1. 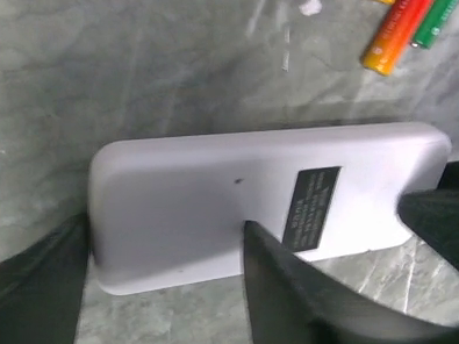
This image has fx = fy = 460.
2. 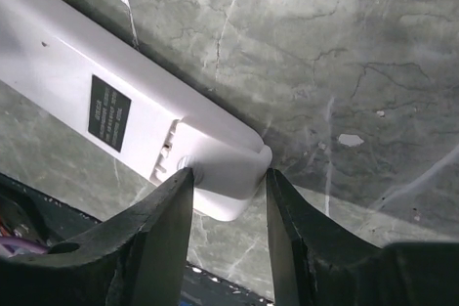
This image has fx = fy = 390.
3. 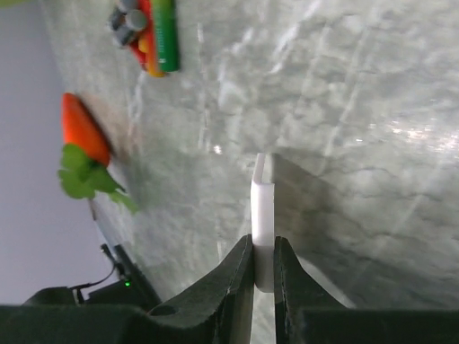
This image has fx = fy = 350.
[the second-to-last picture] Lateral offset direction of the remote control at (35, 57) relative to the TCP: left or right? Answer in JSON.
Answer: {"result": "left"}
